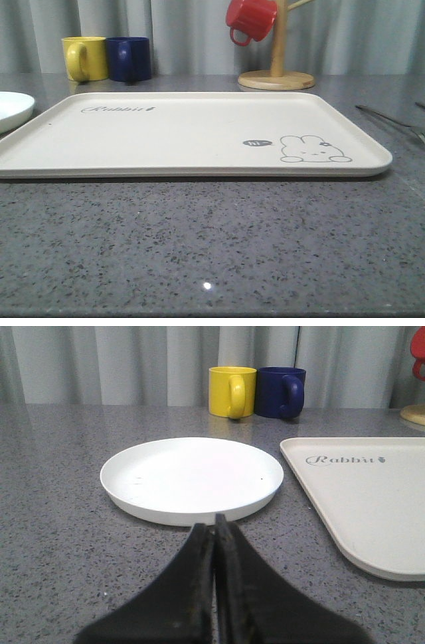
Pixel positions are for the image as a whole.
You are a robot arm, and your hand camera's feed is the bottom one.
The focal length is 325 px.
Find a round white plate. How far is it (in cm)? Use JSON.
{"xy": [191, 477], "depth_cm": 35.8}
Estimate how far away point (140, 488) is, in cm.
33.0
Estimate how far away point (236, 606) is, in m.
0.075
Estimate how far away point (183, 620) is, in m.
0.061
